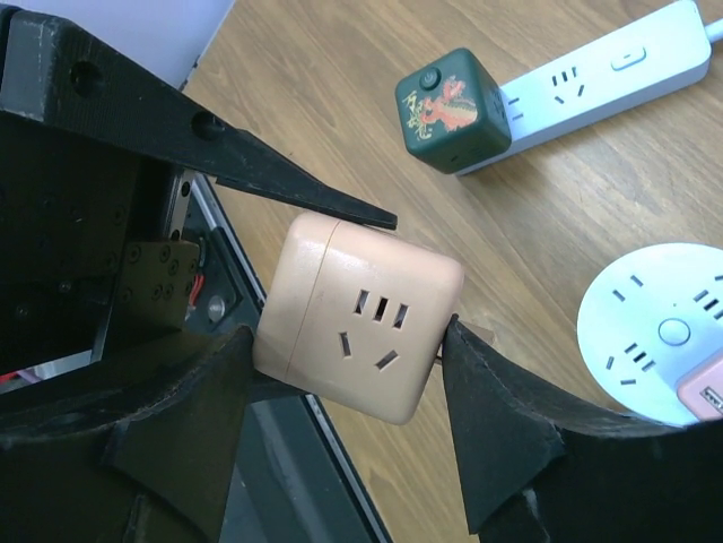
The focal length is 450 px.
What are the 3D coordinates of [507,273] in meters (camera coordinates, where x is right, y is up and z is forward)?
(0.108, 0.001, 0.334)

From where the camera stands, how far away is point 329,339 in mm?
142

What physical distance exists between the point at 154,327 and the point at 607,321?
245mm

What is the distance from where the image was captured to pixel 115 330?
15.3 cm

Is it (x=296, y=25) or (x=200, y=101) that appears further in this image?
(x=200, y=101)

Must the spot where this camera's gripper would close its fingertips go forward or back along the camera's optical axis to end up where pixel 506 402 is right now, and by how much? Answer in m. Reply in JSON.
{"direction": "back", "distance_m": 0.067}

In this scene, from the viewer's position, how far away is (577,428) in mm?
62

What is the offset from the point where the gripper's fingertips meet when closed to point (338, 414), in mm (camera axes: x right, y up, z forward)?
(-19, -111, 268)

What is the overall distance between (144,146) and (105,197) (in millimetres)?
28

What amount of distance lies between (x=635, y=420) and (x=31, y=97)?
0.433 feet

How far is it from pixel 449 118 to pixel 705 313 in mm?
181

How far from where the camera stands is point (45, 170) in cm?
11.0

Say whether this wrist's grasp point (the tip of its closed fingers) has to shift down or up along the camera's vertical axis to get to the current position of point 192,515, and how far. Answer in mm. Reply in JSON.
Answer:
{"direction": "down", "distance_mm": 32}

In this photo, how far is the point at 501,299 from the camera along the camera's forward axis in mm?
335

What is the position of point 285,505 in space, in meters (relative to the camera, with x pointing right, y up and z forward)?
(-0.079, -0.231, 0.445)

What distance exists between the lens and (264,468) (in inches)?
18.32

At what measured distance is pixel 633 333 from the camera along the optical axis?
256 millimetres

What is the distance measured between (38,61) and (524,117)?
28.7cm

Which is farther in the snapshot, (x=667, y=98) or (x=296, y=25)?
(x=296, y=25)

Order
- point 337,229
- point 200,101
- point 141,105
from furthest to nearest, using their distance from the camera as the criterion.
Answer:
point 200,101 → point 337,229 → point 141,105

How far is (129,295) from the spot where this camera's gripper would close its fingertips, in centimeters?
7.9

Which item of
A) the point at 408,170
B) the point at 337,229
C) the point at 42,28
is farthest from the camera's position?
the point at 408,170

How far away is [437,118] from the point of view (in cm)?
28.1

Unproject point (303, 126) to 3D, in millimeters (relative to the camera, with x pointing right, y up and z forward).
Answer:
(-65, 158, 476)

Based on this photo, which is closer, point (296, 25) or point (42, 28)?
point (42, 28)

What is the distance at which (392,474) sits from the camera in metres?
0.378
